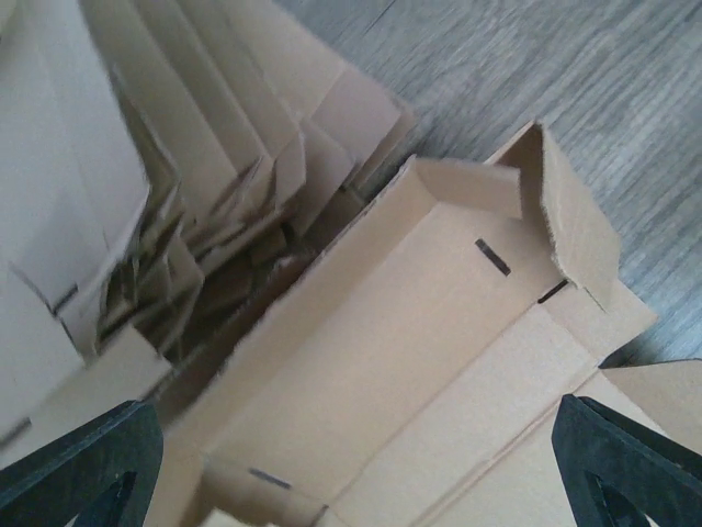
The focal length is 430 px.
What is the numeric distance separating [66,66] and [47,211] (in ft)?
0.240

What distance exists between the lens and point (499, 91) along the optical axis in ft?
0.835

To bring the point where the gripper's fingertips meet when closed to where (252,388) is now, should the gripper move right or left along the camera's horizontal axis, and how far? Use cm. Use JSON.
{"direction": "left", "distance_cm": 5.1}

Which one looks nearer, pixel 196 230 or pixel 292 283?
pixel 292 283

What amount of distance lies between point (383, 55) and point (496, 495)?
277 mm

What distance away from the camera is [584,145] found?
244 mm

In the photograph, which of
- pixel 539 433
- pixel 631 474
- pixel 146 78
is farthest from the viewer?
pixel 146 78

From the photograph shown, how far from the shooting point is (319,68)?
0.269 m

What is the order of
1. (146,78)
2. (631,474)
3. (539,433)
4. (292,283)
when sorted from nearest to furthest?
(631,474) → (292,283) → (539,433) → (146,78)

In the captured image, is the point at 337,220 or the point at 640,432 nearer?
the point at 640,432

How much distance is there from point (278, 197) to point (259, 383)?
0.341 ft

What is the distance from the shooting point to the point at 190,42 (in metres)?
0.264

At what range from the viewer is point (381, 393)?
0.244 meters

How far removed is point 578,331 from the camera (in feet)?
0.786

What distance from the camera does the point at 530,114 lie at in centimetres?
25.0

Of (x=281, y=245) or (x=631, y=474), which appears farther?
(x=281, y=245)

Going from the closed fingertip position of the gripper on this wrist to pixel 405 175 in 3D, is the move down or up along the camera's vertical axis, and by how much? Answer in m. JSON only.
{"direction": "up", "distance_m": 0.069}

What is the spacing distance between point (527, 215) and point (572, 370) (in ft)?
0.315

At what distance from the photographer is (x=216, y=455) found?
227 millimetres

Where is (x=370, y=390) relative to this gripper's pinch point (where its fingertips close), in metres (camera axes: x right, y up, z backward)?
(0.008, -0.034, -0.145)

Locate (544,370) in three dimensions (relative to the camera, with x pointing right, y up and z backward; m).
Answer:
(0.109, -0.059, -0.245)

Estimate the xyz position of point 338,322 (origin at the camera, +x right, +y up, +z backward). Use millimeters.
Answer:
(-9, -27, -216)

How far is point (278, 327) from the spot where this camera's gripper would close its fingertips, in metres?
0.093

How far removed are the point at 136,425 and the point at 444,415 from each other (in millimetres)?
207

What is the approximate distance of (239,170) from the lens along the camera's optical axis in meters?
0.259

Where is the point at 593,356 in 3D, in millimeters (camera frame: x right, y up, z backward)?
(134, -50, -239)

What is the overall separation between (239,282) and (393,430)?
0.427ft
